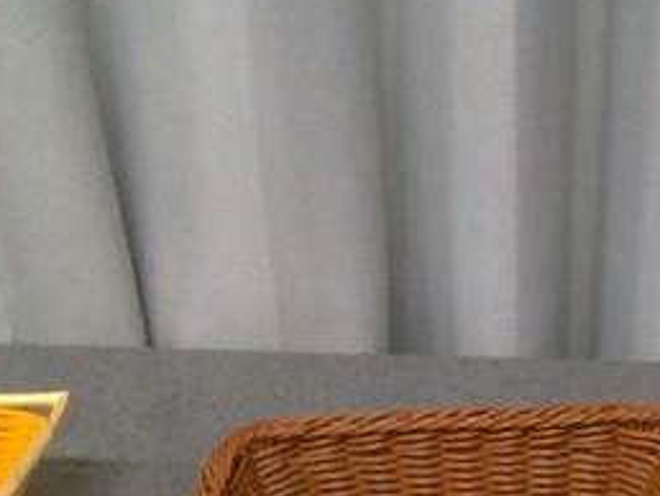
Distance of the point at (x=367, y=77) from the lens in centimeters? No need to be exact.

about 65 centimetres

I need to know which is nearer the camera, the point at (x=85, y=484) or the point at (x=198, y=356).

the point at (x=85, y=484)

How much distance lies between the point at (x=367, y=77) and the point at (x=645, y=331), point to point in centimeters? No need to be exact.

about 26 centimetres

Could you estimate how far the point at (x=139, y=448) is from the camera in centimeters? No need to be exact.

about 64 centimetres

quick q: the point at (x=645, y=331) under 90 centimetres from the cam? Write 1 for yes and 0 for no.

1

